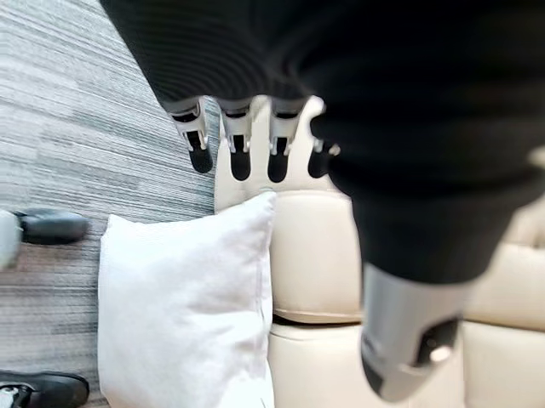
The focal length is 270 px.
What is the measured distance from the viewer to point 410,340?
68 millimetres

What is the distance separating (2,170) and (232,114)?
0.619 metres

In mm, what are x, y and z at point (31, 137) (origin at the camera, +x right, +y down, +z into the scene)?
(-489, -165, 524)

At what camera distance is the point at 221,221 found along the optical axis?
409 millimetres

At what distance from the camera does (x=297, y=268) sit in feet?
1.417

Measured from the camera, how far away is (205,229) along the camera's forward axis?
1.354ft

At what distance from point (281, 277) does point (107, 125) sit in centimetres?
52.3

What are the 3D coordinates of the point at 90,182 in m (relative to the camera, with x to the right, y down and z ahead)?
(-0.405, -0.082, 0.576)

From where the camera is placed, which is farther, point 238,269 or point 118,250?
point 118,250

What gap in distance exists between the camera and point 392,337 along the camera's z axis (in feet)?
0.231

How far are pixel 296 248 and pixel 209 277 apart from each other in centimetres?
14.3

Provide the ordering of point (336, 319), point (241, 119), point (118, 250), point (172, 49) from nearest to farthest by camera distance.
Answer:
point (172, 49) < point (241, 119) < point (336, 319) < point (118, 250)

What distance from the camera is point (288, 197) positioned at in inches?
17.53

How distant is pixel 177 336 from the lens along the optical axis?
1.282 ft

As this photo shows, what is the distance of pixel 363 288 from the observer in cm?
7.5

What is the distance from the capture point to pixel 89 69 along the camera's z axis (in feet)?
1.927

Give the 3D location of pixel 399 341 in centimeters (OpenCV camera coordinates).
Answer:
(3.1, 3.2, 7.0)

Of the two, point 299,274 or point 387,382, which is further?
point 299,274

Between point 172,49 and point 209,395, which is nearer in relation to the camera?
point 172,49

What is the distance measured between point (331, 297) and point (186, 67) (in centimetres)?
41.7

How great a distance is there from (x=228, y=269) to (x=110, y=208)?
376 mm

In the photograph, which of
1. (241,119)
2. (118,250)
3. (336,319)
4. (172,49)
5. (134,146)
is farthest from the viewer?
(134,146)
